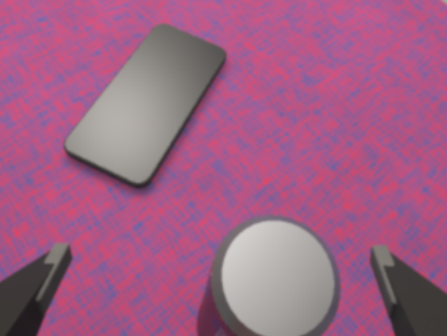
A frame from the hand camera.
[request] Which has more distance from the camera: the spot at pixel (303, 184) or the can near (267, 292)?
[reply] the spot at pixel (303, 184)
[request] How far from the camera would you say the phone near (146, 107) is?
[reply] about 35.8 cm
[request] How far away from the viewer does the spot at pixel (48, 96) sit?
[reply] about 36.4 cm
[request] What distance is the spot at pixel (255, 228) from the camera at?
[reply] about 19.0 cm
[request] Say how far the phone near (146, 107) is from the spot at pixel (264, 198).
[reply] about 11.7 cm
